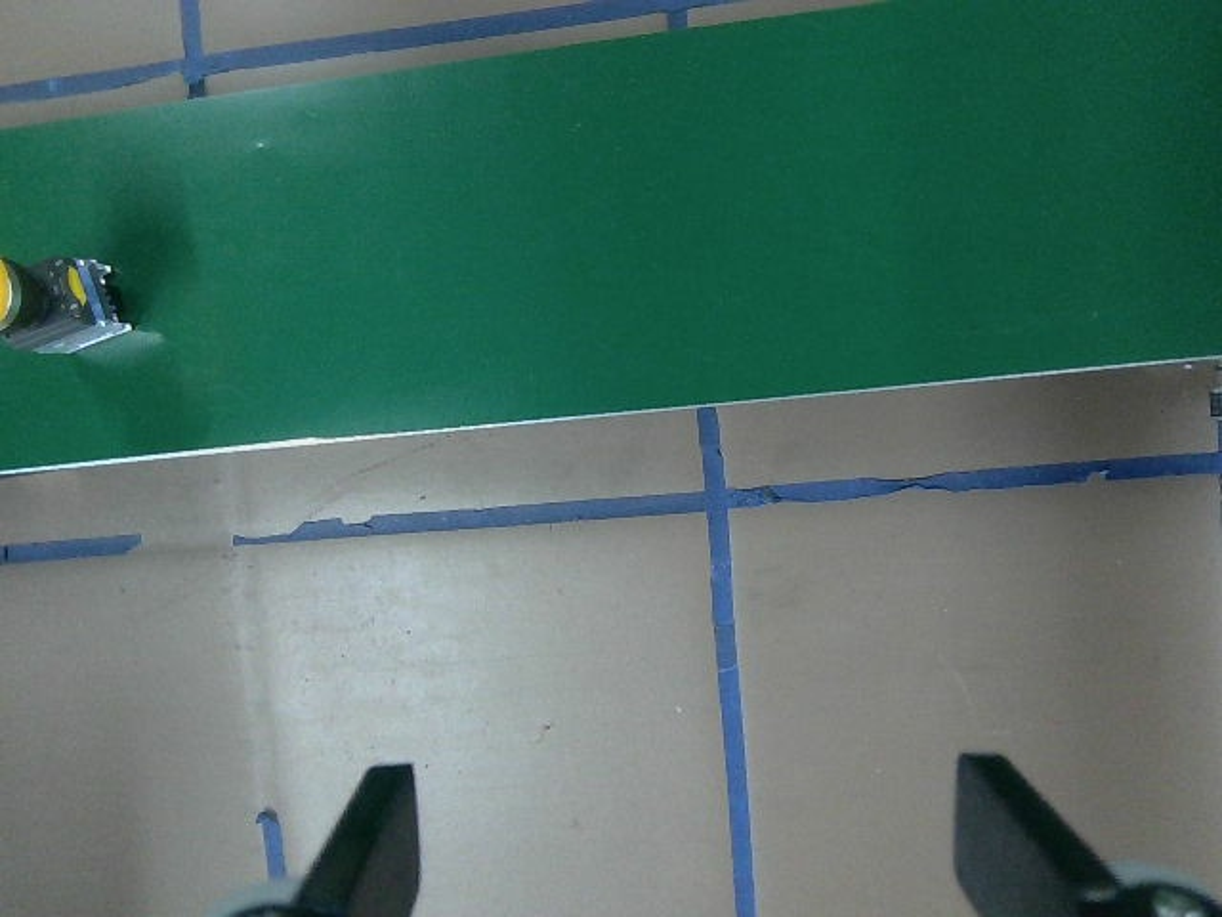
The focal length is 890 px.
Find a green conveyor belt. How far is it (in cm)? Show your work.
Position in the image: (902, 191)
Edge pixels: (592, 45), (627, 410)
Apparent span = sqrt((627 - 592)^2 + (410 - 45)^2) = 367 px
Physical span: about 14.7 cm
Depth = focal length * physical span / apparent span = 890 * 14.7 / 367 = 35.6 cm
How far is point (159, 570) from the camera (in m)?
0.468
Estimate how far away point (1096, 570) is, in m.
0.420
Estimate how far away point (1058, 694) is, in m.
0.426
